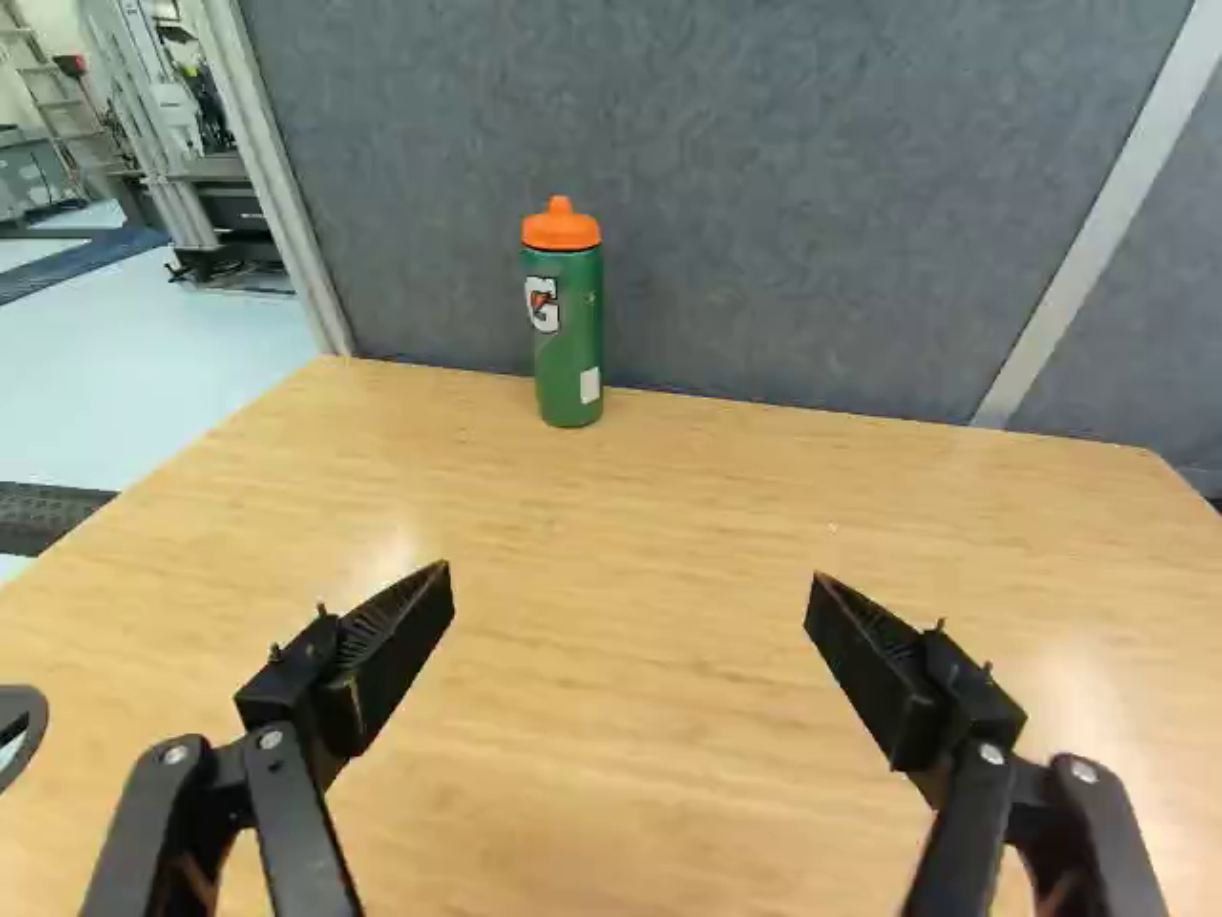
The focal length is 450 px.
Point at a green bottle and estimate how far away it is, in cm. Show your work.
Position in the image: (562, 253)
Edges: (558, 195), (569, 426)
Span in pixels = sqrt((569 - 558)^2 + (426 - 195)^2) = 231 px
True span ≈ 21.6 cm
Depth = focal length * true span / span in pixels = 450 * 21.6 / 231 = 42.1 cm
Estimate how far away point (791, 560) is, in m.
0.38
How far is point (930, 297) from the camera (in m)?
0.48
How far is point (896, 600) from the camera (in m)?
0.35
